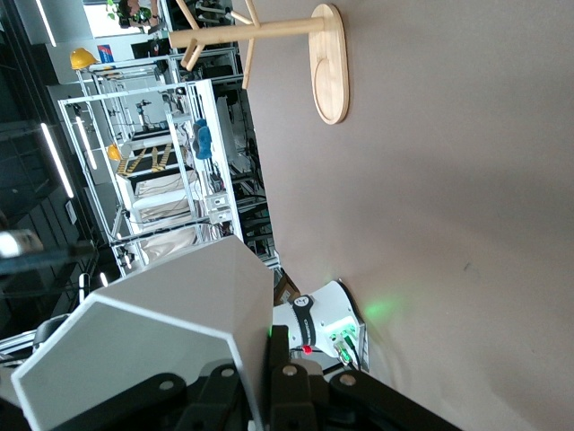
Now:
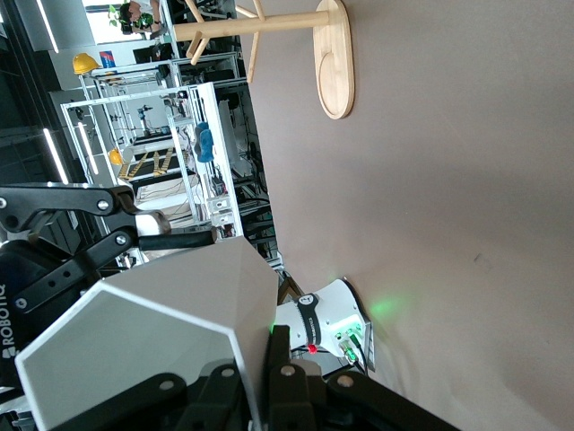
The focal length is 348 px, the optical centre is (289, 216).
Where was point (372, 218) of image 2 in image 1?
[366, 223]
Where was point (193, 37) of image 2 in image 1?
[188, 44]
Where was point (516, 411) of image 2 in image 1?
[502, 416]
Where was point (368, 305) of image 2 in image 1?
[362, 307]
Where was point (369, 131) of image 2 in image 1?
[364, 137]
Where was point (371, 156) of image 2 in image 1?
[365, 162]
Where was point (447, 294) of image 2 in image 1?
[437, 301]
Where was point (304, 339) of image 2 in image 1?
[299, 341]
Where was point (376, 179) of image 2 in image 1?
[370, 184]
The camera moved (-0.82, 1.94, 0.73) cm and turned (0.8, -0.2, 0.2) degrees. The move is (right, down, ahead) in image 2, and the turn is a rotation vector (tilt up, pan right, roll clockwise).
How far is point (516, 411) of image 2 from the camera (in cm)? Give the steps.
Match in image 1: (502, 416)
Lens distortion: small
Without the rotation = (502, 416) rotated by (-0.8, 0.2, -0.2) degrees = (506, 422)
Disparity in y = 422 − 411 = 11 px
Pixels from centre = 422 − 216 = 206 px
Depth = (focal length × move down − pixels from centre × move ahead) / disparity = (348 × 1.94 − 206 × 0.73) / 11 = (675.12 − 150.38) / 11 = 524.74 / 11 = 47.7 cm
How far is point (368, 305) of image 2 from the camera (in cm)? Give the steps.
Match in image 1: (362, 307)
Lens distortion: small
Without the rotation = (362, 307) rotated by (-0.8, 0.2, -0.2) degrees = (364, 312)
Disparity in y = 312 − 305 = 7 px, too small to triangulate
Depth ≈ 85.1 cm
